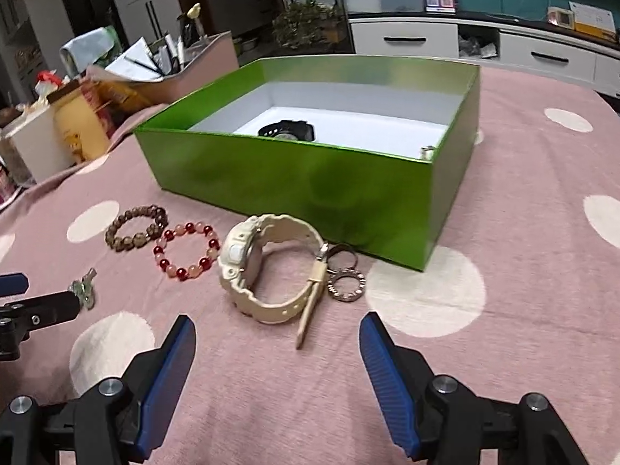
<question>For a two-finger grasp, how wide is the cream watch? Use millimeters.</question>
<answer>59</answer>
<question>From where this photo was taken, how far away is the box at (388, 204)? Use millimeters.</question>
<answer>169</answer>
